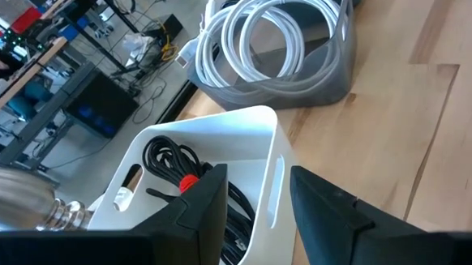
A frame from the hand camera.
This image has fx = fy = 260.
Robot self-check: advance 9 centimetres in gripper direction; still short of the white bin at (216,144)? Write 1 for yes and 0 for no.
1
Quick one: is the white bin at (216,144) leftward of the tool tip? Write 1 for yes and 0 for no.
1
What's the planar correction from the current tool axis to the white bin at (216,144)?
left by 3.3 centimetres, then down by 6.4 centimetres
